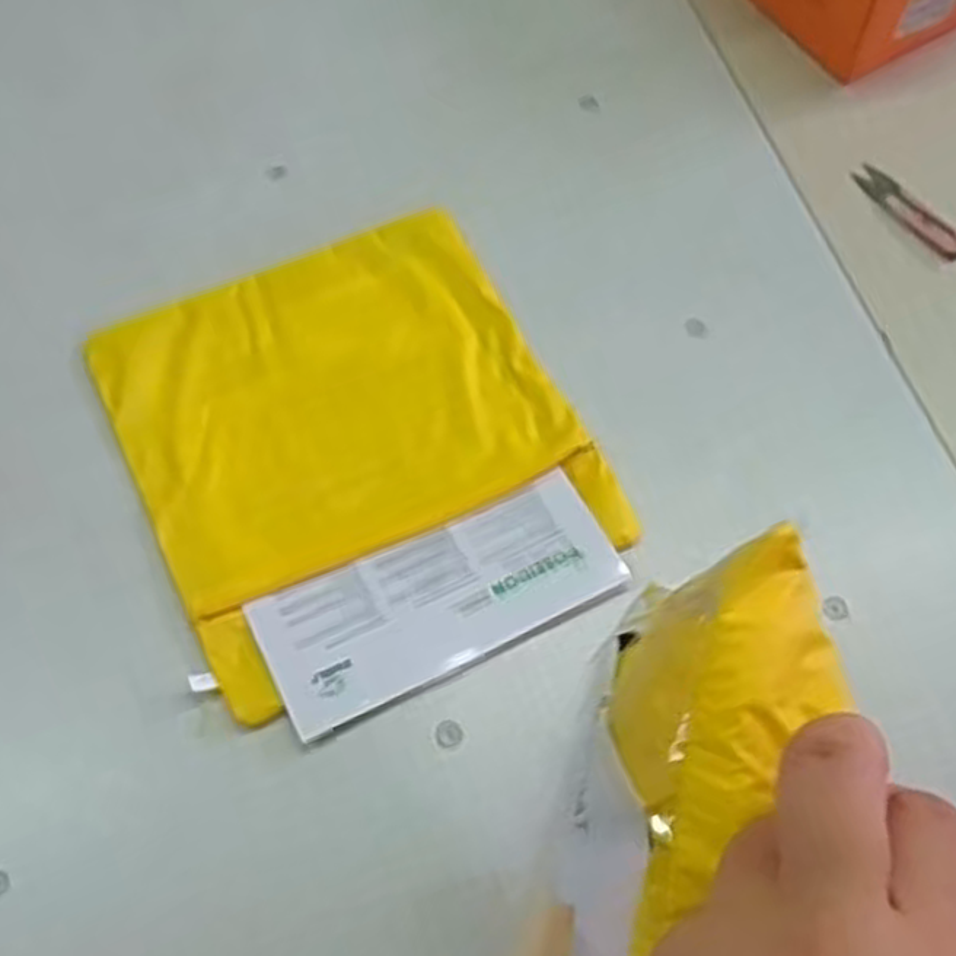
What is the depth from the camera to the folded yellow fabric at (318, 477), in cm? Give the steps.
Opposite edges: (163, 563), (551, 378)
Physical size parallel to the image plane: about 26.9 cm
Size in the image = sqrt((551 - 163)^2 + (563 - 378)^2) = 430 px
Focal length: about 1050 px
Depth = focal length * physical size / size in the image = 1050 * 26.9 / 430 = 65.7 cm
